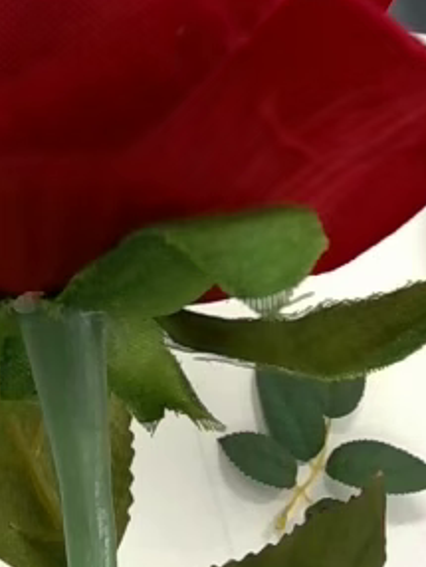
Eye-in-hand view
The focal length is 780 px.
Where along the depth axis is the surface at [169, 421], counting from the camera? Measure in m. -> 0.403 metres
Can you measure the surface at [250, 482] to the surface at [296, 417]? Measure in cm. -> 4.6 centimetres
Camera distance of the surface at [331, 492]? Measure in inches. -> 16.9 inches
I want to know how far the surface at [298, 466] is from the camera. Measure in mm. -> 426 millimetres
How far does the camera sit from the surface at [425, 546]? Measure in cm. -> 45.1 centimetres
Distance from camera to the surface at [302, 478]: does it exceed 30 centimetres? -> yes
